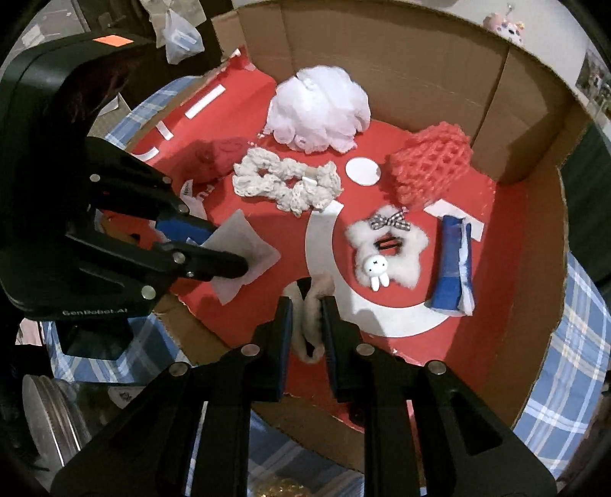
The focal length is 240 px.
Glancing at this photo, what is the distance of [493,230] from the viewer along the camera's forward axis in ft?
0.504

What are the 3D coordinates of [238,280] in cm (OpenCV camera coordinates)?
(-4.3, 2.4, 14.9)

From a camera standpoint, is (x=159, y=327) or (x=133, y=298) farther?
(x=159, y=327)

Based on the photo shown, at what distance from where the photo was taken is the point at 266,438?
119mm

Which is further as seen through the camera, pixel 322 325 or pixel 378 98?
pixel 378 98

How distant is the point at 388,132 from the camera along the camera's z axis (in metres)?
0.212

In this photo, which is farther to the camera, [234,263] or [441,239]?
[441,239]

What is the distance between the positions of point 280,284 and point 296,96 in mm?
145

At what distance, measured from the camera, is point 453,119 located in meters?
0.161

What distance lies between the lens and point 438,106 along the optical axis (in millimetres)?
160

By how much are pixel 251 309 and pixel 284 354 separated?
8.1 cm

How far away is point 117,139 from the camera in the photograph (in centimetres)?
31.6

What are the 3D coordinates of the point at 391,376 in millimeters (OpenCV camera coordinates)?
(28, 41, 62)

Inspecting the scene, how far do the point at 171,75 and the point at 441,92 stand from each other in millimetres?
1345

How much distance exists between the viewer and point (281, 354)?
7.7cm

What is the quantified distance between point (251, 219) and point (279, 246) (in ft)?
0.115

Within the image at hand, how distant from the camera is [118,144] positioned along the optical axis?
0.304m
